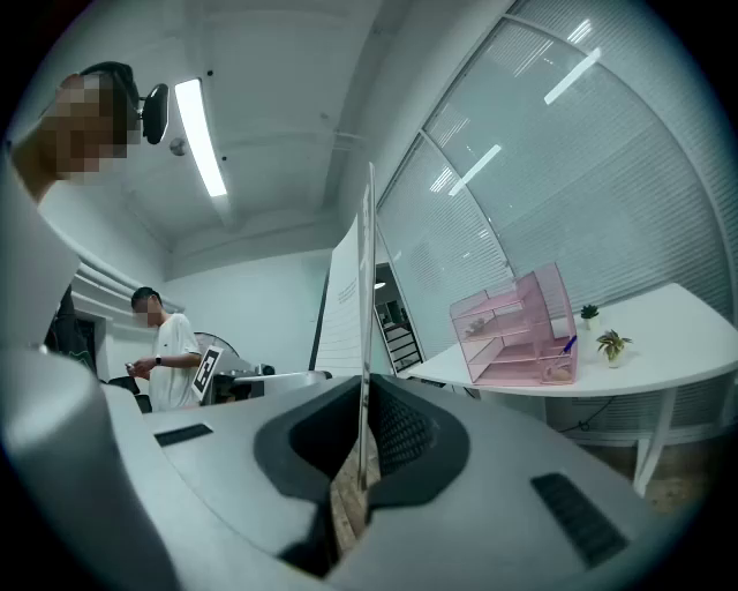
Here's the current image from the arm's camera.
In this photo, of pixel [263, 281] and pixel [432, 245], the more distant one is pixel [263, 281].
Of the two, pixel [240, 285] and pixel [328, 193], the farther is pixel [328, 193].
Comparing how far pixel [264, 401] and pixel [255, 358] are from the camera, the nearer is pixel [264, 401].
The estimated depth of pixel [262, 167] from the camera is 6 feet.
